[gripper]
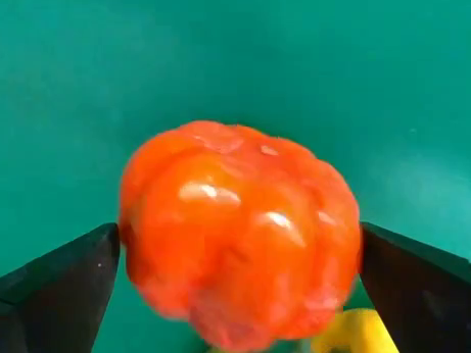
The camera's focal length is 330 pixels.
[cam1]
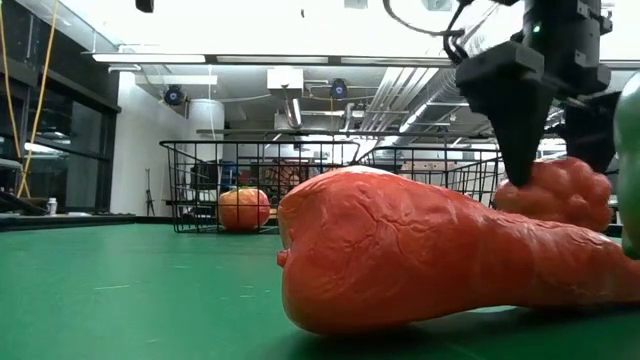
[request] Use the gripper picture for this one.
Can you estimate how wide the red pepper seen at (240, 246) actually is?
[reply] 2.8 in
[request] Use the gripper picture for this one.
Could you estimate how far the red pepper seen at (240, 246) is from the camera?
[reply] 3.4 in
